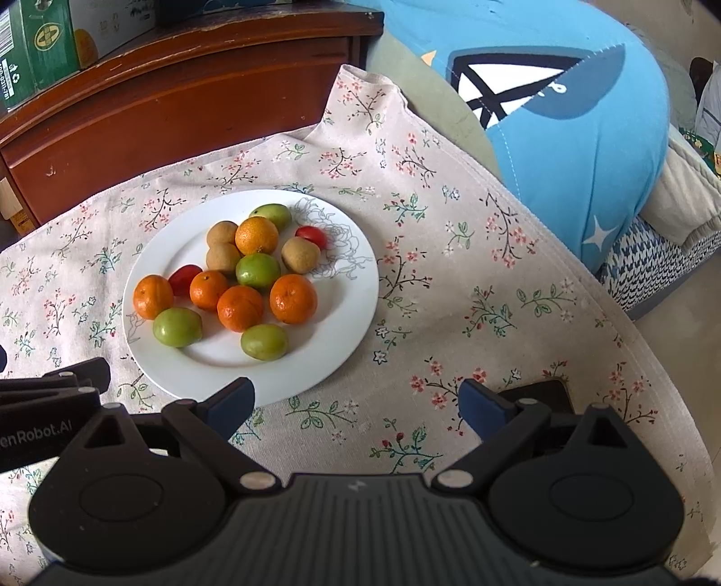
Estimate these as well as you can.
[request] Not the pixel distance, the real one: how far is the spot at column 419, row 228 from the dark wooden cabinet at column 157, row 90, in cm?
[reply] Approx. 30.6 centimetres.
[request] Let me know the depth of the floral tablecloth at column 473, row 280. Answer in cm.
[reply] Approx. 25.4 centimetres.
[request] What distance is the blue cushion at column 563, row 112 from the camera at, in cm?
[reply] Approx. 13.8 centimetres.
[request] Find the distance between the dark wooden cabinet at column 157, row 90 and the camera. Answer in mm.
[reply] Approx. 250 millimetres.
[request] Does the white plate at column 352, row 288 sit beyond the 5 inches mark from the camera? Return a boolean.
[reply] True
